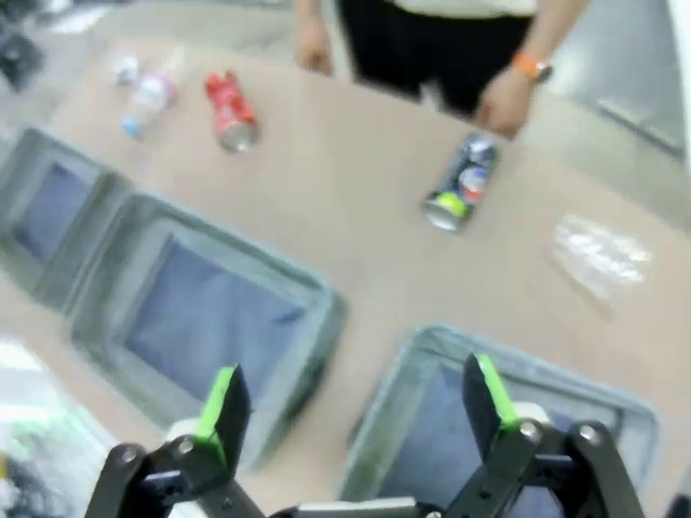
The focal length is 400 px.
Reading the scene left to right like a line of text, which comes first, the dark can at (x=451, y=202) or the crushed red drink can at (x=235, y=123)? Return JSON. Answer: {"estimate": "the crushed red drink can"}
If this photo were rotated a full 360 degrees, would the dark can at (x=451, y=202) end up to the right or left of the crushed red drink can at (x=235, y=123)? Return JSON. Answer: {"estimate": "right"}
